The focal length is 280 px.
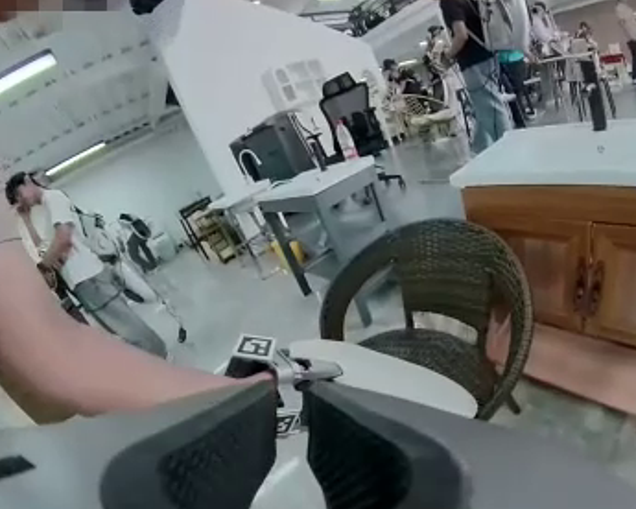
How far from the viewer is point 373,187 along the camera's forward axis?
1.348 meters

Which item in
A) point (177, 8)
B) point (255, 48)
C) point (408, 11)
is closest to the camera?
point (177, 8)

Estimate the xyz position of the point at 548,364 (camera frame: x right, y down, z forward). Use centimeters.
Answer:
(74.8, 35.5, 73.1)

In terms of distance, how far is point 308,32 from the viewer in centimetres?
398.4

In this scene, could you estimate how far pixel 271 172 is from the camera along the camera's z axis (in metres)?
2.897

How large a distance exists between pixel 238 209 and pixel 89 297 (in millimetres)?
1378

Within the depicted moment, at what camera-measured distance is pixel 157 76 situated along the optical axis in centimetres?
316.4

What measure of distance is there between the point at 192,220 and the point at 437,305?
3.840m

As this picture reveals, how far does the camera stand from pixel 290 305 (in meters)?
1.998

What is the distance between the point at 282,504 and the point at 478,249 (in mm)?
1035

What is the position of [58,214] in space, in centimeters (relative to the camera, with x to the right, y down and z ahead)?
(-158.6, -23.7, 129.3)

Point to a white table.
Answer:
(395, 377)

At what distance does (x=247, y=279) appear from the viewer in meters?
2.747

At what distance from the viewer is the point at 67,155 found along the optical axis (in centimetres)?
350.6

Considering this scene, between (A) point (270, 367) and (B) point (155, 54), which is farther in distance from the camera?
(B) point (155, 54)

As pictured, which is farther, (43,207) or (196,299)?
(196,299)

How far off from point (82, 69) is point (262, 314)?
136.66 inches

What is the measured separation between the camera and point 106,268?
159.4cm
